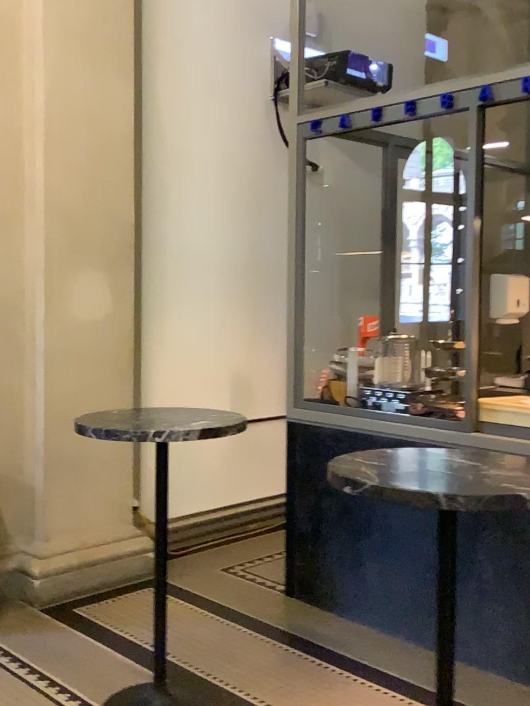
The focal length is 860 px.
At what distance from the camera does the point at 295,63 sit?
438 centimetres

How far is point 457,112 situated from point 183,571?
285 cm

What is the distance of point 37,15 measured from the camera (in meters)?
4.35

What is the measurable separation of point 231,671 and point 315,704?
433mm

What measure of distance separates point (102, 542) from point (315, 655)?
146 cm

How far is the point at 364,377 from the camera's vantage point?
4.54m

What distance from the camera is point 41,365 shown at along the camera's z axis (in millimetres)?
4417

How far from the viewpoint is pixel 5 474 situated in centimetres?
450

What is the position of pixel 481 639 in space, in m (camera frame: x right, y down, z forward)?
(0.92, 1.22, 3.67)

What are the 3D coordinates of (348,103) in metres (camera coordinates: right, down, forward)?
(0.41, -1.21, 4.14)

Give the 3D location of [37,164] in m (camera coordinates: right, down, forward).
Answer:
(-1.16, -0.96, 4.34)

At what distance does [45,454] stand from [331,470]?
254cm

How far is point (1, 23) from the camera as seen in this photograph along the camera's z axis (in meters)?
4.43

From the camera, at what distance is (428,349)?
4427 millimetres

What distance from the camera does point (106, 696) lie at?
133 inches

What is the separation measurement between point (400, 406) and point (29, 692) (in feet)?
6.80

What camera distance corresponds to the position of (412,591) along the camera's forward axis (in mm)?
3944

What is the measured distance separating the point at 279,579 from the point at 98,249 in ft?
6.73
